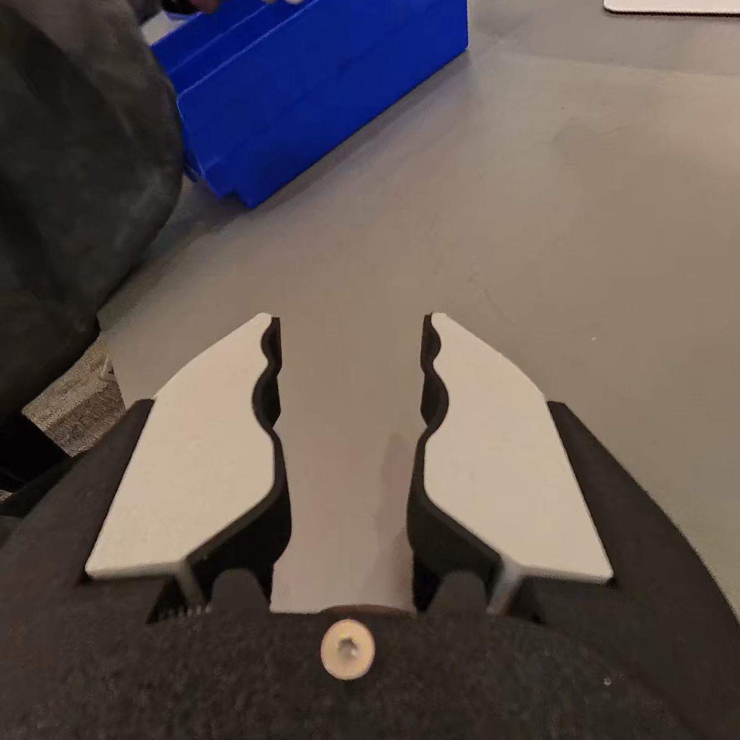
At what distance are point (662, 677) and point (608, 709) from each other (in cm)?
1.1

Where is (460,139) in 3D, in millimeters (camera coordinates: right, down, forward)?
(68, -175, 324)

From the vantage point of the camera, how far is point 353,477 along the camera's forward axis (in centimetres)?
20.1

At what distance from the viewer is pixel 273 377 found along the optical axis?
0.101 m

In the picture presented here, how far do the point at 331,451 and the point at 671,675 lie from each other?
0.548 feet

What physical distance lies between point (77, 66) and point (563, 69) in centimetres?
34.8

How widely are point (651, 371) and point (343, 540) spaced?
0.146m

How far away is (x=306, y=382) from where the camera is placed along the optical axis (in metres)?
0.241

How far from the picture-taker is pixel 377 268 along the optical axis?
27.5 centimetres

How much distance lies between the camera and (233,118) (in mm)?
310

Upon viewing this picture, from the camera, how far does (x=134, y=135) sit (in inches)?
12.18

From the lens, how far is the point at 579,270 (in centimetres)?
22.4

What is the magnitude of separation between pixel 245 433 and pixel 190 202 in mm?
410

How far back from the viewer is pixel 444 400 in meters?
0.094

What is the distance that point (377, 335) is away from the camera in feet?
0.800

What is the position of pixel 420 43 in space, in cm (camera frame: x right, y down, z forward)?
(4.3, -28.6, 36.9)

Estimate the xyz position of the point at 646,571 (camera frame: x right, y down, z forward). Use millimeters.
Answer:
(39, 29, 65)
